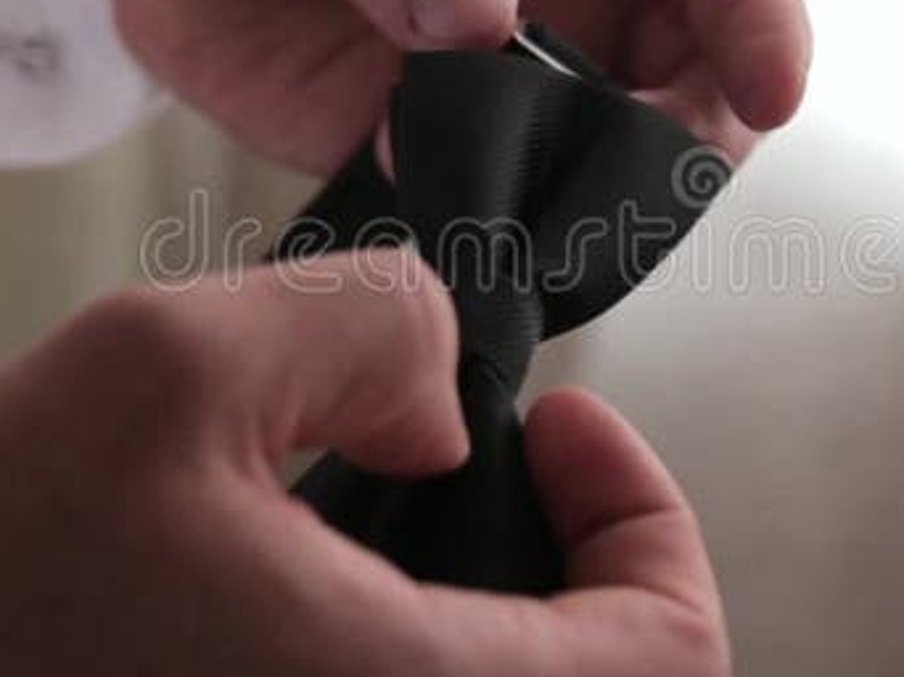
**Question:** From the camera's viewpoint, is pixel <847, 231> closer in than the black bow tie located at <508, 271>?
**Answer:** No.

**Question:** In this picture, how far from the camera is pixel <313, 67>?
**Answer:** 0.783 metres.

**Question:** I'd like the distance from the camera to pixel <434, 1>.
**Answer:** 0.656 metres.

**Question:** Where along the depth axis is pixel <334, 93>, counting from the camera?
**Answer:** 0.780 metres.

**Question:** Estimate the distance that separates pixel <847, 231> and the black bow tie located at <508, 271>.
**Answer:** 0.290 metres.

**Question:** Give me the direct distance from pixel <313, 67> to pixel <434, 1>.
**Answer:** 0.131 metres.

